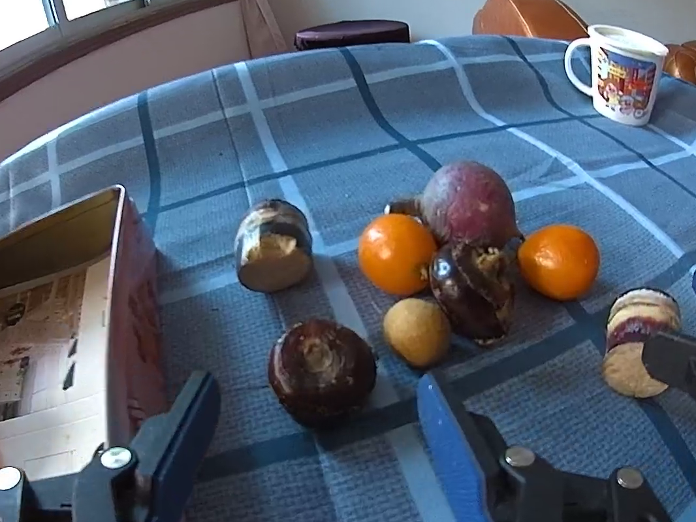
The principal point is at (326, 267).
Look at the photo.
<question>With the camera at the origin and axes x right, y down, z forward, what are the coordinates of the mug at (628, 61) in metres?</question>
<answer>0.318, -0.220, 0.269</answer>
